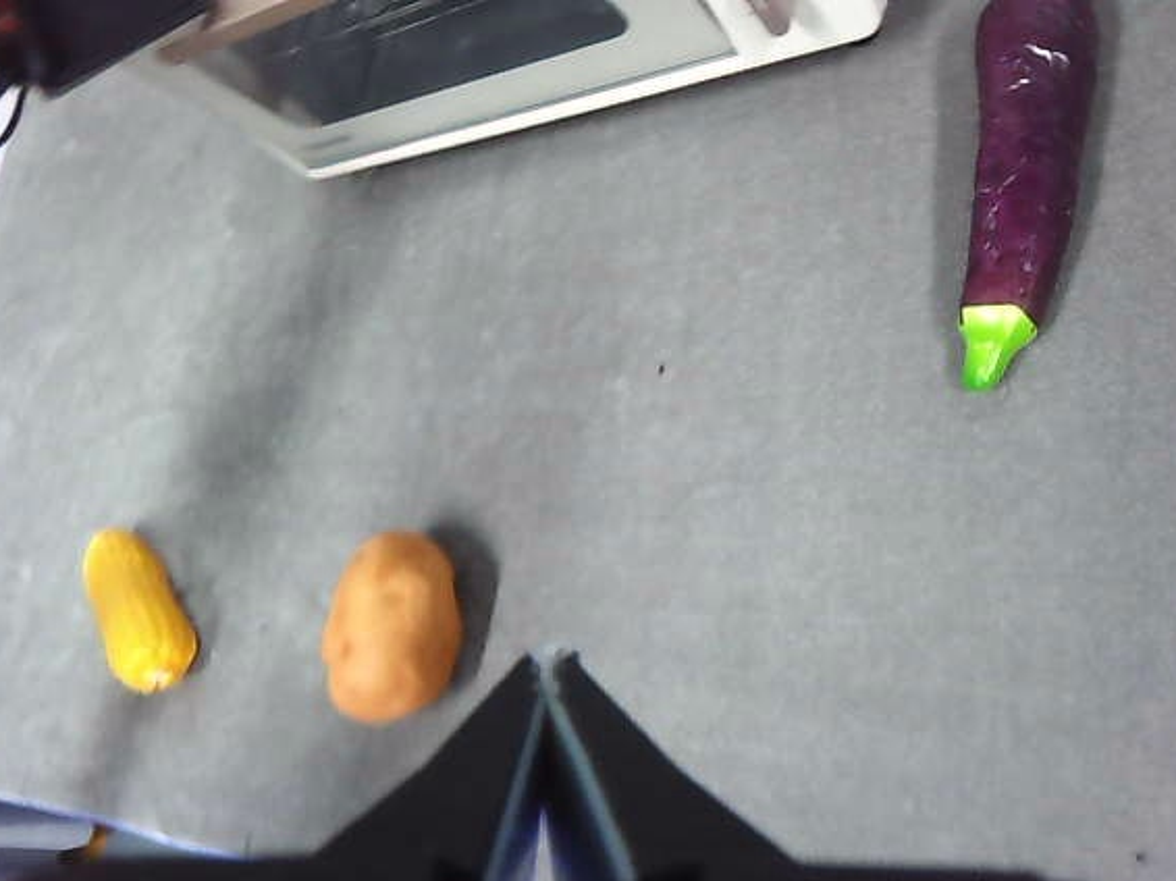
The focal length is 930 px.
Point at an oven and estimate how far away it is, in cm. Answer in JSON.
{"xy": [499, 50], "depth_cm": 46.1}
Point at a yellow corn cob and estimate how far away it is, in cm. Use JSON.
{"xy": [140, 607], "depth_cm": 55.8}
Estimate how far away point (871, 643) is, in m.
0.361
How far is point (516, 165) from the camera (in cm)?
54.0
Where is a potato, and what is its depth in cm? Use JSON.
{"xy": [389, 626], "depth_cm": 42.7}
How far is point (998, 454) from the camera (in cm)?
35.6
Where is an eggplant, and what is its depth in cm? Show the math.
Pixel: (1021, 169)
Endpoints: (975, 191), (1076, 198)
Size in the image = sqrt((1076 - 975)**2 + (198 - 191)**2) = 101 px
Real size ~ 3.7 cm
Depth = focal length * real size / size in the image = 930 * 3.7 / 101 = 34.1 cm
